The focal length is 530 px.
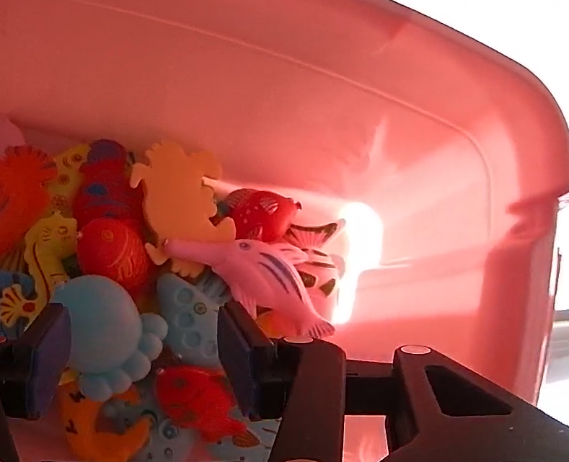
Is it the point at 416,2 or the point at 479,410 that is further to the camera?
the point at 416,2

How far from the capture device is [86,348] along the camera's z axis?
19.4cm

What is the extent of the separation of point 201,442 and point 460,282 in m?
0.13

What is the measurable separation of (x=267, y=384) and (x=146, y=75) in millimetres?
140

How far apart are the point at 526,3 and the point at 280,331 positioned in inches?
13.77

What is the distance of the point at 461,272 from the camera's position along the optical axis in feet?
0.61

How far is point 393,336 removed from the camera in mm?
215

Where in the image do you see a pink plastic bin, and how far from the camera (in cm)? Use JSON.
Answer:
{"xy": [99, 45], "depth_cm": 17.8}

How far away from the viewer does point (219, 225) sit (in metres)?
0.25

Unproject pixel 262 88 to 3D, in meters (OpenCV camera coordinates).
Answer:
(-0.007, -0.052, 0.192)

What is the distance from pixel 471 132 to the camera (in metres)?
0.18

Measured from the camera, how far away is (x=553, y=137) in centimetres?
16.1

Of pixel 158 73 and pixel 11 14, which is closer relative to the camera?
pixel 11 14

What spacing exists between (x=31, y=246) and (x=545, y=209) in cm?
20.6

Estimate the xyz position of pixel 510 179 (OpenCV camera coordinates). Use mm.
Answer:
(80, -16, 176)

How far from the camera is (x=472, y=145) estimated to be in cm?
18.8

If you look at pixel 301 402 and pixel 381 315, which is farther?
pixel 381 315

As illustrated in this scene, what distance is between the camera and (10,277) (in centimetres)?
21.2
